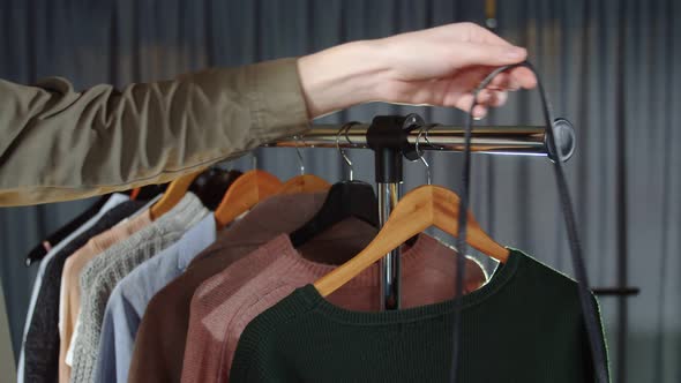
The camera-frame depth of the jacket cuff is ninety-six centimetres.
